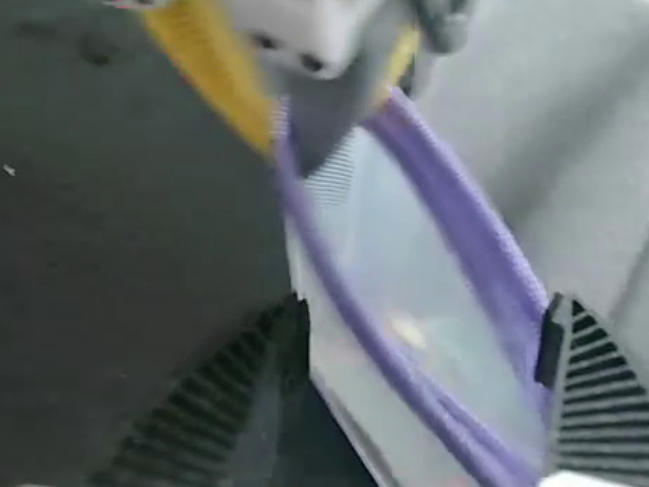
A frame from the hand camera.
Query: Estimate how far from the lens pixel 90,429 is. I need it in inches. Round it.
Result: 11 in
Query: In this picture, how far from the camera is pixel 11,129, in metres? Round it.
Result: 0.40 m
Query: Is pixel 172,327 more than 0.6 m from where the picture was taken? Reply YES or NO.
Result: NO
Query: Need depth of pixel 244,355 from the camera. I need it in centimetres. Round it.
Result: 11 cm
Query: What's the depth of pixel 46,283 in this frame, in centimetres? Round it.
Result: 32 cm
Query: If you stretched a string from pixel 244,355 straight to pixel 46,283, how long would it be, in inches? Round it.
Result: 10 in
